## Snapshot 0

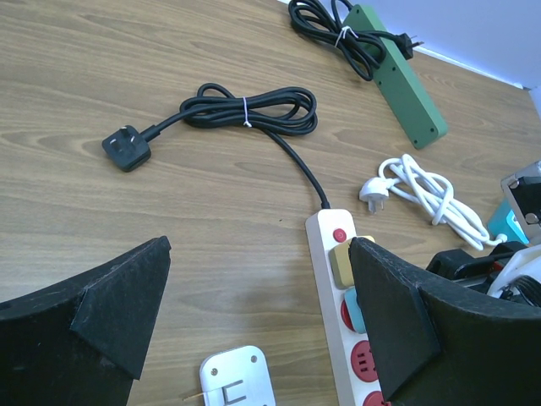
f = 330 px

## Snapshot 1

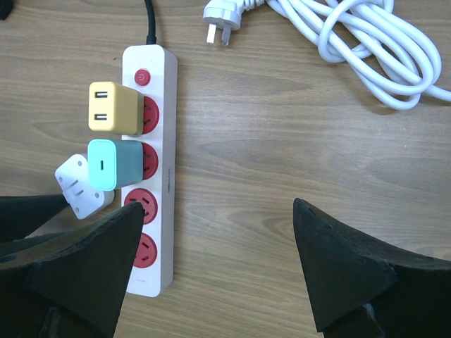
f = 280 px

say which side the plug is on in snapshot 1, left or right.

Left

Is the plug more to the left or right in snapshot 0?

Right

